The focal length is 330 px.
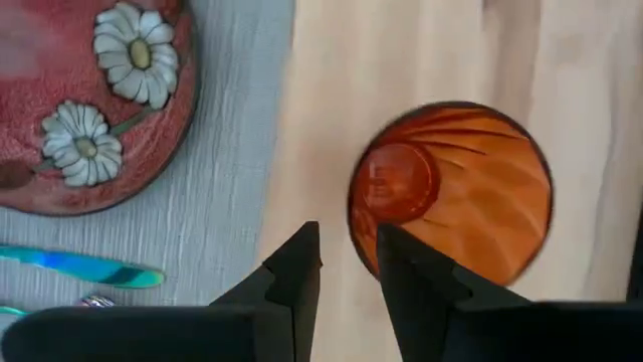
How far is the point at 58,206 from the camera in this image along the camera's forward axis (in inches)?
9.16

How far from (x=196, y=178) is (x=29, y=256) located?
0.493 feet

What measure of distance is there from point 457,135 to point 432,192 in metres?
0.05

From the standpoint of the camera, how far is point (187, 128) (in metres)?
0.24

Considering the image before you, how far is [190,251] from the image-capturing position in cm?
25.5

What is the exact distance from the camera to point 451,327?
0.06 metres

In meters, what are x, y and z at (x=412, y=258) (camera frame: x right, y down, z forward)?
(0.022, 0.018, 0.078)

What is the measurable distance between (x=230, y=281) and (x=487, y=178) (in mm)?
213

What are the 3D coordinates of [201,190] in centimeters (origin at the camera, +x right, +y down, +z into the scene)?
(-9.1, 0.6, 25.0)

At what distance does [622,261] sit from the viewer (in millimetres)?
254

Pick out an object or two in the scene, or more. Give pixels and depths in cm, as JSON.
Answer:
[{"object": "orange tumbler", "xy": [451, 190], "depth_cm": 24.5}]

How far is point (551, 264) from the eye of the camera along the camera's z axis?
0.833ft

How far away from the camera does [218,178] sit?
9.80 inches

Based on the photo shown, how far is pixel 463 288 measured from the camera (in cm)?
6.3

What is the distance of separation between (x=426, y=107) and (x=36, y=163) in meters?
0.29
